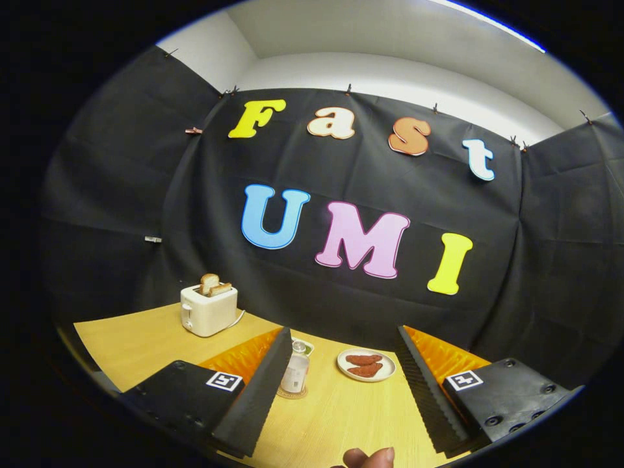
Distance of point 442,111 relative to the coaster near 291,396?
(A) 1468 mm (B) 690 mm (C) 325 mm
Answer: (A)
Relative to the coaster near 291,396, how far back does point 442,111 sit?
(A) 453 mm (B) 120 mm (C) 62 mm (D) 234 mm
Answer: (A)
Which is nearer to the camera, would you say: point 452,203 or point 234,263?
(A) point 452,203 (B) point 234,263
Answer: (A)
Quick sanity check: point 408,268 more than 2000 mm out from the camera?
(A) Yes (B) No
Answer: (B)
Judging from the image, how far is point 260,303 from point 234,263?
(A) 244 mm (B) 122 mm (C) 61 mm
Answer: (A)
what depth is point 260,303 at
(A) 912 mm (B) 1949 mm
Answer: (A)
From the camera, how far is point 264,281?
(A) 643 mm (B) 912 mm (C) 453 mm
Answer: (B)
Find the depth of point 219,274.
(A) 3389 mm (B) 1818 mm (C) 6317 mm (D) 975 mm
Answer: (D)
